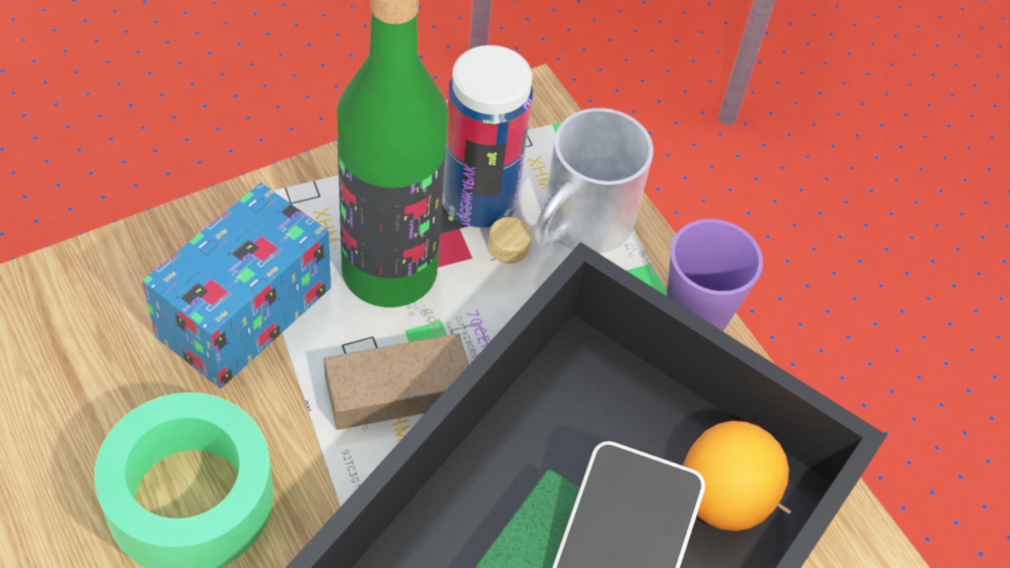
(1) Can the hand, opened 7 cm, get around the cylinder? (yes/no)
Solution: yes
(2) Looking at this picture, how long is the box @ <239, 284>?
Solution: roughly 14.2 cm
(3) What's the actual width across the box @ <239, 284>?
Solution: roughly 9.8 cm
